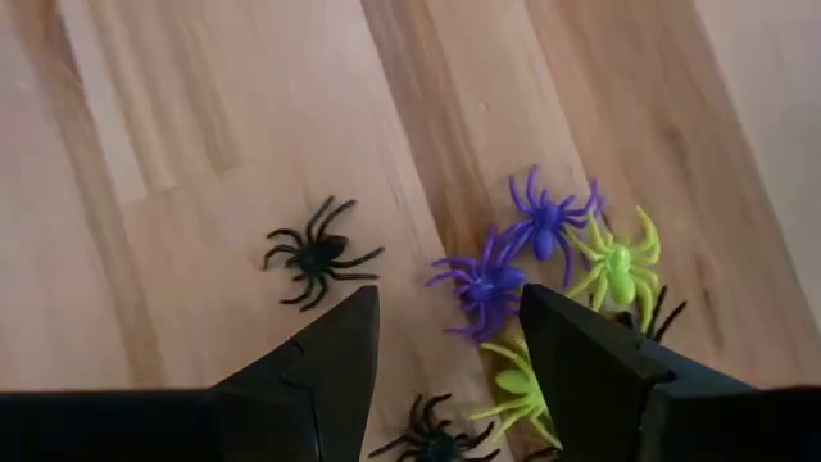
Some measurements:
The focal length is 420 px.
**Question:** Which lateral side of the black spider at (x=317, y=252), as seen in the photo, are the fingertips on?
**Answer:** right

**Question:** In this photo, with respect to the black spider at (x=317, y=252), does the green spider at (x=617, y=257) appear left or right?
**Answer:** right

